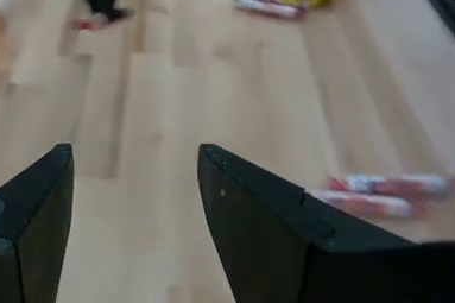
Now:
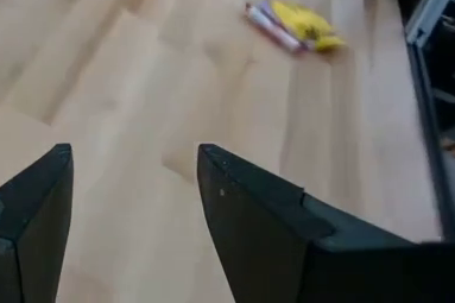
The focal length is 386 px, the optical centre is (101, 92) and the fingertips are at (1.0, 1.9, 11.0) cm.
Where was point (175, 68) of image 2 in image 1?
[196, 82]
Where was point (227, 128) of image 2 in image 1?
[264, 114]
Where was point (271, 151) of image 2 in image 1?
[314, 116]
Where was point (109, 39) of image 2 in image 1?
[132, 84]
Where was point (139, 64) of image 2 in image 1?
[165, 93]
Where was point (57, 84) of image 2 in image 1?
[106, 142]
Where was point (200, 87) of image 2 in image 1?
[225, 89]
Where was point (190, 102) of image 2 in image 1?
[223, 106]
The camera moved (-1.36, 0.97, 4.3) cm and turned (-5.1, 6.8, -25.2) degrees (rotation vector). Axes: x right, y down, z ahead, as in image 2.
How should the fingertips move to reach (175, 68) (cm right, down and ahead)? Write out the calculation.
Match in image 1: (196, 82)
Lens distortion: small
Corrected for the turn = (196, 82) rotated by (5.1, -6.8, 25.2) degrees = (153, 80)
Shift in x = 153 − 175 = -22 px
Pixels from centre = 153 − 101 = 52 px
Depth = (focal length × move right − pixels from centre × move ahead) / shift = (386 × (-1.36) − 52 × 4.3) / (-22) = (-524.96 − 223.6) / (-22) = -748.56 / (-22) = 34.0 cm
Right of the camera = (x − centre x) × depth / focal length = (175 − 101) × 34.0 / 386 = 6.5 cm
Down from the camera = (y − centre y) × depth / focal length = (68 − 92) × 34.0 / 386 = -2.1 cm
Offset = (right, down, depth) − fingertips = (6.5, -2.1, 34.0) − (1.0, 1.9, 11.0) = (5.5, -4.0, 23.0) cm
If I closed now, would that point be between the fingertips? no
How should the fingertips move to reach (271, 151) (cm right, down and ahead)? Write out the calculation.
Match in image 1: (314, 116)
Lens distortion: small
Corrected for the turn = (314, 116) rotated by (5.1, -6.8, 25.2) degrees = (236, 156)
Shift in x = 236 − 271 = -35 px
Pixels from centre = 236 − 101 = 135 px
Depth = (focal length × move right − pixels from centre × move ahead) / shift = (386 × (-1.36) − 135 × 4.3) / (-35) = (-524.96 − 580.5) / (-35) = -1105.46 / (-35) = 31.6 cm
Right of the camera = (x − centre x) × depth / focal length = (271 − 101) × 31.6 / 386 = 13.9 cm
Down from the camera = (y − centre y) × depth / focal length = (151 − 92) × 31.6 / 386 = 4.8 cm
Offset = (right, down, depth) − fingertips = (13.9, 4.8, 31.6) − (1.0, 1.9, 11.0) = (12.9, 2.9, 20.6) cm
If I closed now, would that point be between the fingertips? no
